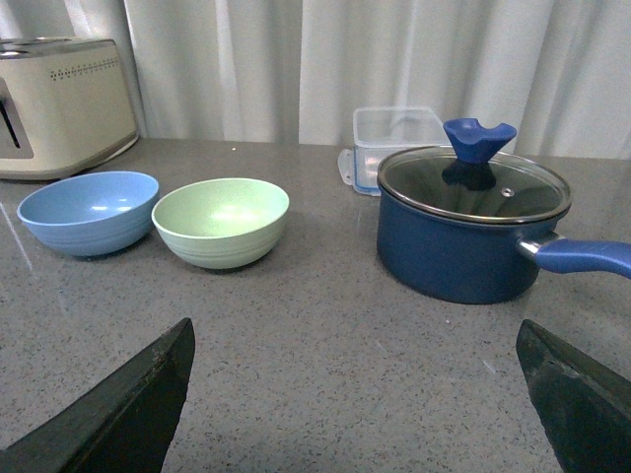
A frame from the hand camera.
> In which direction, left or right, would the pot handle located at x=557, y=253 travel across the frame if it were taken away from the middle?
a: left
b: right
b
> If the robot was trying to centre the pot handle, did its aim overshoot to the left?
a: yes
b: no
a
> Going by the picture, should the blue bowl located at x=104, y=222 be shifted left or right to make it more off-centre?
a: right
b: left
b
